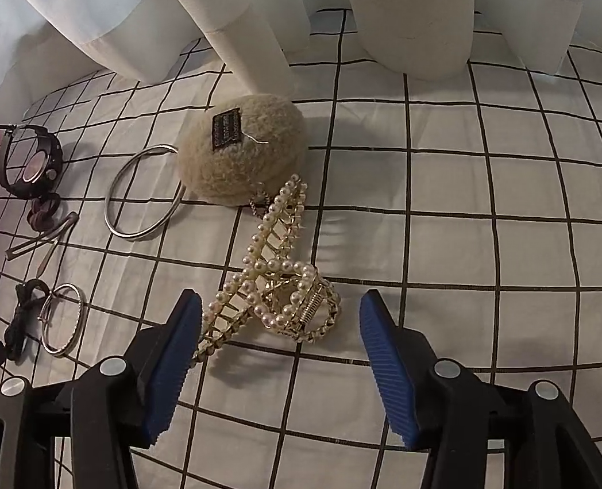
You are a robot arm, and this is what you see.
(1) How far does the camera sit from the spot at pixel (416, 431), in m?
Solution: 0.066 metres
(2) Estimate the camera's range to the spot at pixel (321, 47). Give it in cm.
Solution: 23.7 centimetres
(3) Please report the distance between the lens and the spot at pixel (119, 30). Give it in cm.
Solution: 21.5 centimetres
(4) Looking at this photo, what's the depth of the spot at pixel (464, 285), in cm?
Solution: 15.5 centimetres
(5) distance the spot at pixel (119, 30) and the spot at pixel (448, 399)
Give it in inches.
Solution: 12.1 inches
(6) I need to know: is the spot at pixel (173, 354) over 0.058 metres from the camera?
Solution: yes
